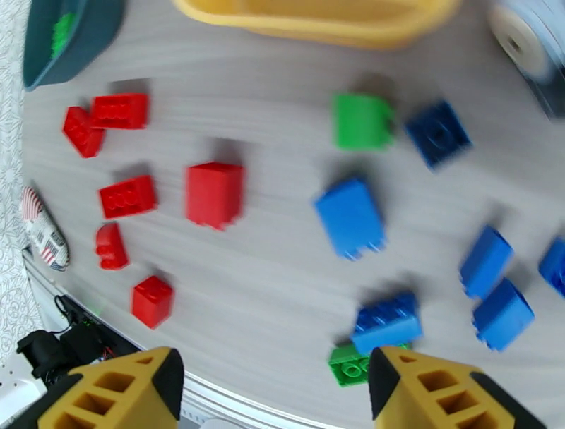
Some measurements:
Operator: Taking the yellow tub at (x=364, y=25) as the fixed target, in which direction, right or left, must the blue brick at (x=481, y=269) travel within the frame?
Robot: Left
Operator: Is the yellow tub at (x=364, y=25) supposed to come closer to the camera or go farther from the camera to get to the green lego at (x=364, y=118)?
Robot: Farther
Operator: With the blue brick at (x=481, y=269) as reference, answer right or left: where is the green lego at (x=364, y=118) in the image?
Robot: Left
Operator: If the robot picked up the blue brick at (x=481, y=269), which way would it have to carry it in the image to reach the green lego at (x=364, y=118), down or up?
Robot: Up
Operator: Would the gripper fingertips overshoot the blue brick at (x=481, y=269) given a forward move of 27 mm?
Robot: No
